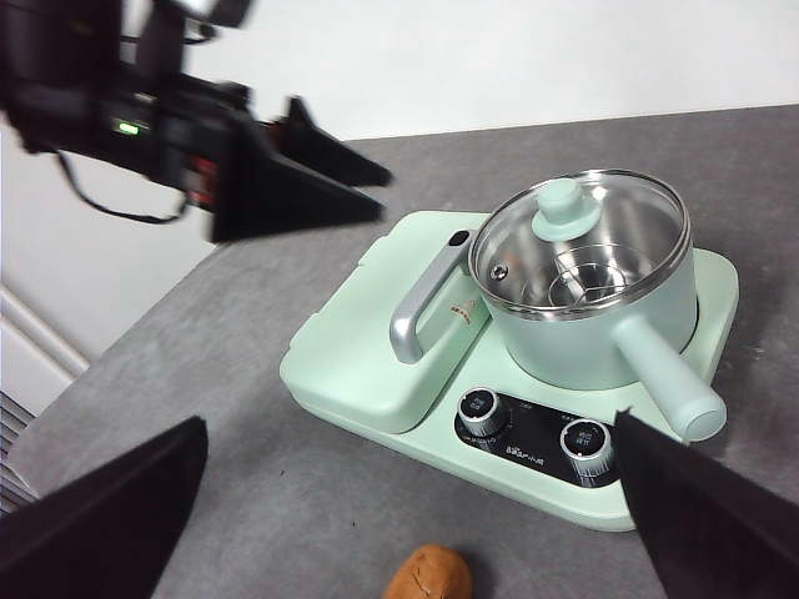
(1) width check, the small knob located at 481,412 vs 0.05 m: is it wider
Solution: No
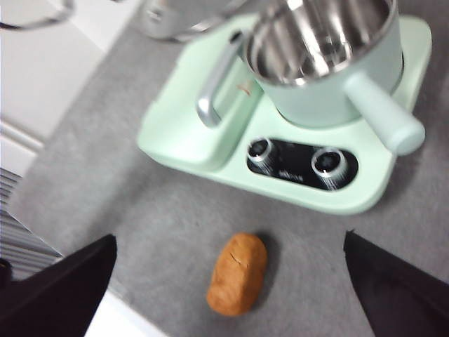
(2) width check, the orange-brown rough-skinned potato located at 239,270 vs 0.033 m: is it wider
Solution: Yes
